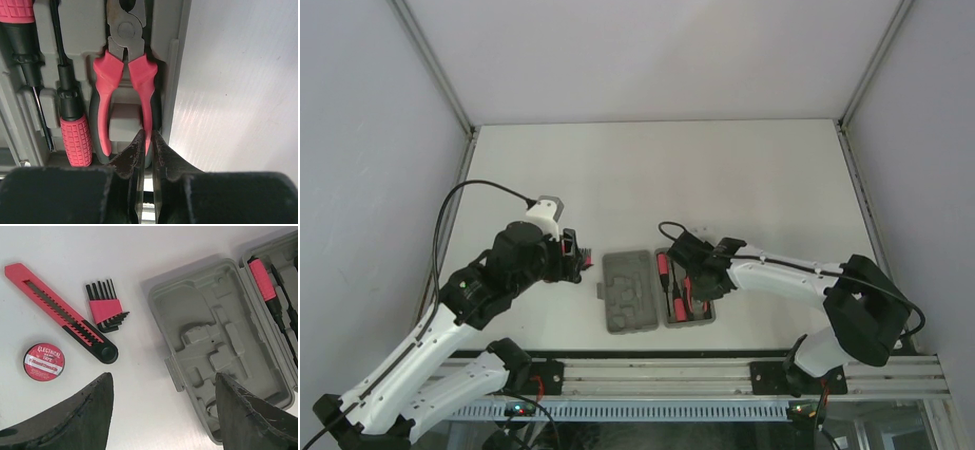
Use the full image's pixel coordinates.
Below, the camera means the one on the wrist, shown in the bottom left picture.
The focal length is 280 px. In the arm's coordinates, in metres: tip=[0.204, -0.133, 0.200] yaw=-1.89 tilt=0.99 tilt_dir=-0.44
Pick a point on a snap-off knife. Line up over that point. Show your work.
Snap-off knife: at (59, 312)
Where the gripper would land: (137, 376)
Gap right in the picture ≈ -0.090 m
Gap up in the picture ≈ 0.071 m
Picture right, in the arm's axes = (cos(yaw), sin(yaw)) = (cos(-1.89), sin(-1.89)) = (-0.314, -0.949)
Picture up, in the arm's axes = (-sin(yaw), cos(yaw)) = (0.949, -0.314)
Move = gap right × picture right + gap up × picture up = -0.090 × (-0.314, -0.949) + 0.071 × (0.949, -0.314) = (0.096, 0.063) m
Target = tip + move = (0.204, -0.133) + (0.096, 0.063) = (0.300, -0.070) m
Distance to move = √(0.096² + 0.063²) = 0.115 m
Lined up to begin with (within 0.02 m)? 0.115 ≥ 0.02, so no
